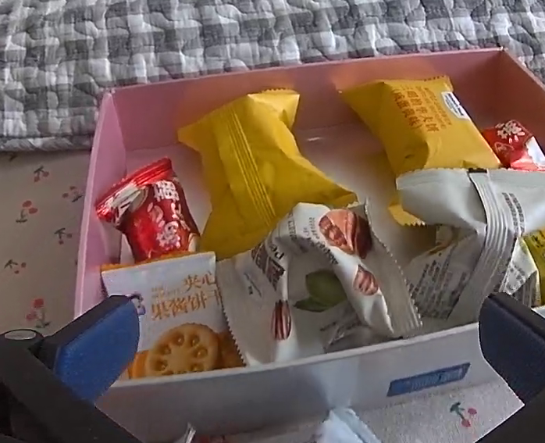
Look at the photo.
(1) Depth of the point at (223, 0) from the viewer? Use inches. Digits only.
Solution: 15
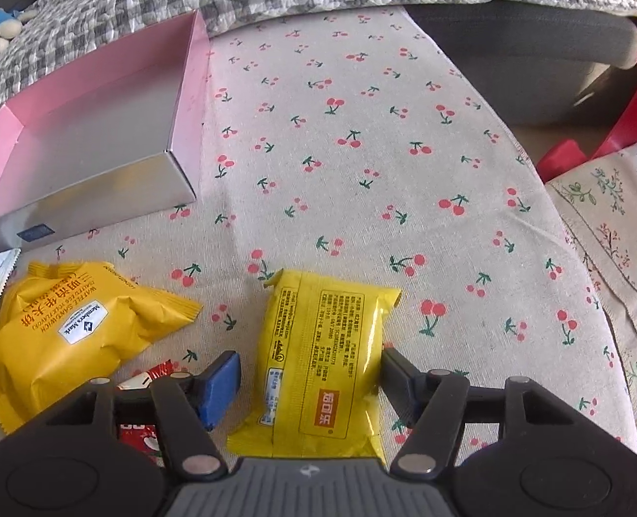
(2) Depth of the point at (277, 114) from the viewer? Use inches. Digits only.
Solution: 10
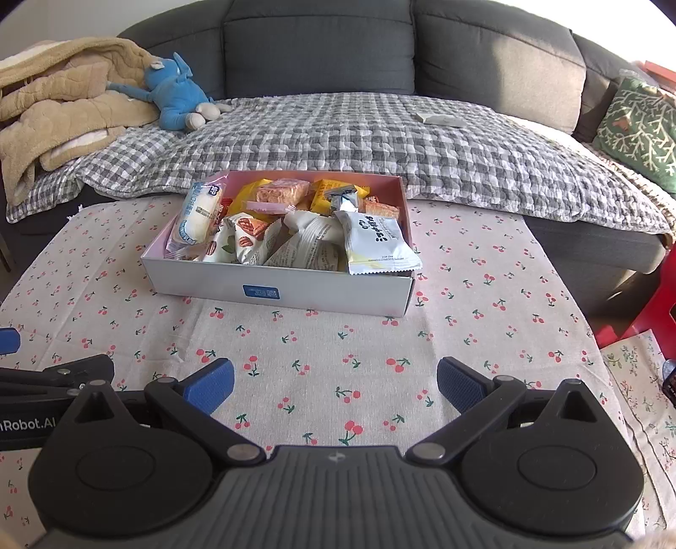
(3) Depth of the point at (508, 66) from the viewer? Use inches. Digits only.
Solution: 25
